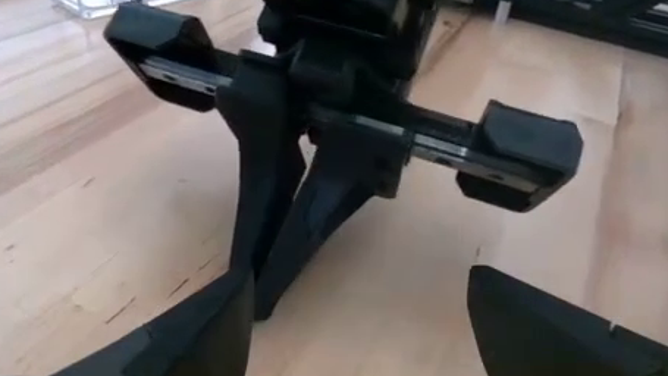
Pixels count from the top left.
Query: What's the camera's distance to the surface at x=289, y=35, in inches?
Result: Its depth is about 6.5 in.
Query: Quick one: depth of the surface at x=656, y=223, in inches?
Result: It's 9.7 in away.
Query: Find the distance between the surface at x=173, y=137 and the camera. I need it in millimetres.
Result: 260 mm.
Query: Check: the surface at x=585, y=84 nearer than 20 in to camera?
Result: yes
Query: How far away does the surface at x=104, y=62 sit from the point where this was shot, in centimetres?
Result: About 32.0 cm.
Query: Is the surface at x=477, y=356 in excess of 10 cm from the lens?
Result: yes
